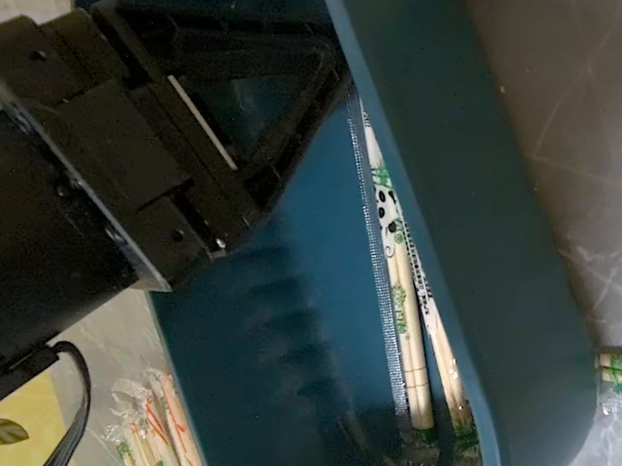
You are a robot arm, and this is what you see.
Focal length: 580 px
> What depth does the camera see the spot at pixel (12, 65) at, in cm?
16.2 cm
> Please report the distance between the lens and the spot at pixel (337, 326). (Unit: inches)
10.3 in
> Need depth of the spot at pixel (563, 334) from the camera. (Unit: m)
0.154 m
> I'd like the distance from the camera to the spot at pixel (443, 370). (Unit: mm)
211 mm
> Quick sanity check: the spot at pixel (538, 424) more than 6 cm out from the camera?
yes
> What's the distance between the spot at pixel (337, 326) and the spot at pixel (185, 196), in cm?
10.7 cm
